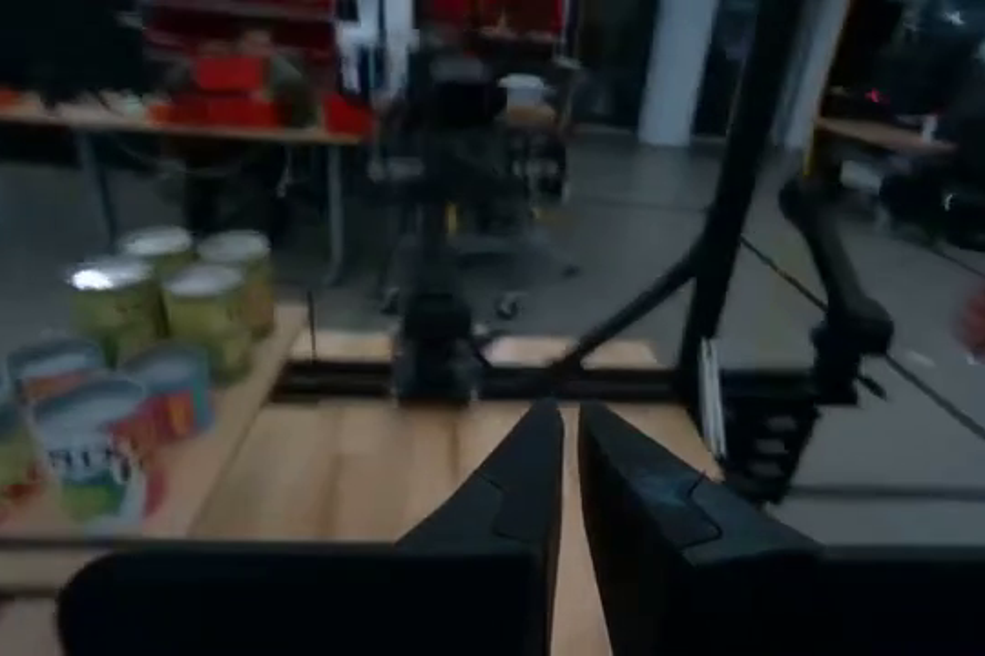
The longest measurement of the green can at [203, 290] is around 10 cm.
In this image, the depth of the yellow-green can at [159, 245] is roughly 59 cm.
